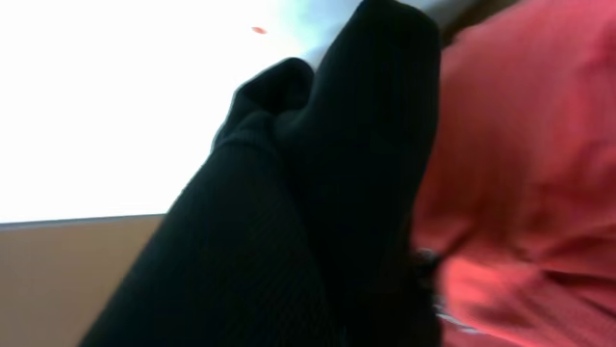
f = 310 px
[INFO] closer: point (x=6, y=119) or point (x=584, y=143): point (x=584, y=143)
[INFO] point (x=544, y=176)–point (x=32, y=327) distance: 0.49 m
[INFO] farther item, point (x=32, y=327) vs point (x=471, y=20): point (x=32, y=327)
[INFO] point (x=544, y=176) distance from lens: 0.14 m
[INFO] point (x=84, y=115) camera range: 0.27 m
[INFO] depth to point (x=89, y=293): 0.38 m
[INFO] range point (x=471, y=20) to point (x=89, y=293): 0.52 m
